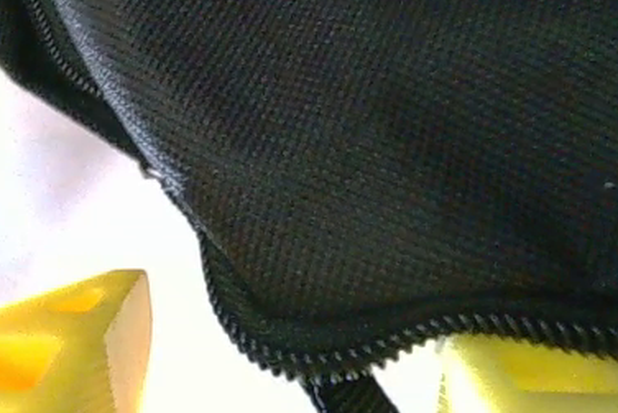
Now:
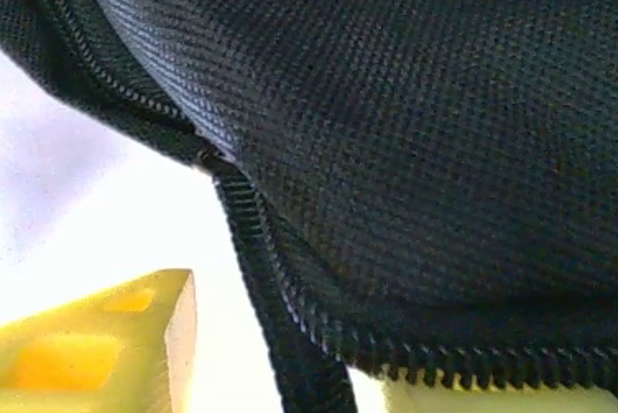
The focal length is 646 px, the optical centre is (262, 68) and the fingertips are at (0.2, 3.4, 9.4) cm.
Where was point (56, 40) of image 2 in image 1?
[28, 26]
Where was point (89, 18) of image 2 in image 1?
[52, 15]
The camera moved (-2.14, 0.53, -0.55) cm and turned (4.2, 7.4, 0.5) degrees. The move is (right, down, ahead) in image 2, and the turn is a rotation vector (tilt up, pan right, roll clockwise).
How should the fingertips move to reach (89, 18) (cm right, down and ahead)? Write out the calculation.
Match in image 1: (52, 15)
Lens distortion: small
Corrected for the turn = (52, 15) rotated by (-4.2, -7.4, -0.5) degrees = (-44, 63)
Shift in x = -44 - 89 = -133 px
Pixels from centre = -44 - 262 = -306 px
Depth = (focal length · move right - pixels from centre · move ahead) / shift = (646 · (-2.14) - (-306) · (-0.55)) / (-133) = (-1382.44 - 168.3) / (-133) = -1550.74 / (-133) = 11.7 cm
Right of the camera = (x - centre x) · depth / focal length = (89 - 262) · 11.7 / 646 = -3.1 cm
Down from the camera = (y - centre y) · depth / focal length = (18 - 68) · 11.7 / 646 = -0.9 cm
From the fingertips = (right, down, depth) - fingertips = (-3.1, -0.9, 11.7) - (0.2, 3.4, 9.4) = (-3.3, -4.3, 2.3) cm
Between the fingers? no
